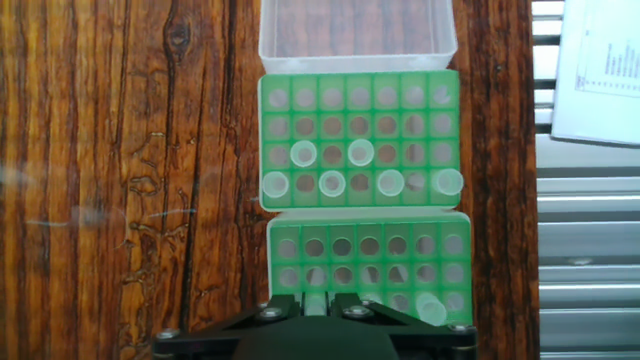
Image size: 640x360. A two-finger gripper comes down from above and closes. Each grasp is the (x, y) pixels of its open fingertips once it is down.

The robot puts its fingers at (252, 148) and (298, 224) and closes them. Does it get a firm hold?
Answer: Yes

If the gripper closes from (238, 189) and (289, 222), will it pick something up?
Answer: No

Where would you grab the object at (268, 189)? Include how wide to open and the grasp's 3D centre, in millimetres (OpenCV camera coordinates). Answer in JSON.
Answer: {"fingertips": [[250, 169], [302, 200]], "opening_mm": 36, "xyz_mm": [-28, 5, 269]}

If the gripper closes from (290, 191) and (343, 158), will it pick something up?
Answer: No

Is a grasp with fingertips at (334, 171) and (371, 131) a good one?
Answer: No

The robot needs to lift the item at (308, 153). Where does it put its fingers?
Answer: [[277, 172], [330, 138]]

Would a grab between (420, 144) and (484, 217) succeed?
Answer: Yes

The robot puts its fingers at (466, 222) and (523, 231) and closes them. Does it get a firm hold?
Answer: No

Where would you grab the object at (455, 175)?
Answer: [[441, 152], [447, 222]]

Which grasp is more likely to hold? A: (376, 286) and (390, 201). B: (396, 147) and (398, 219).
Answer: B

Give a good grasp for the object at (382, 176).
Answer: [[382, 225], [395, 141]]

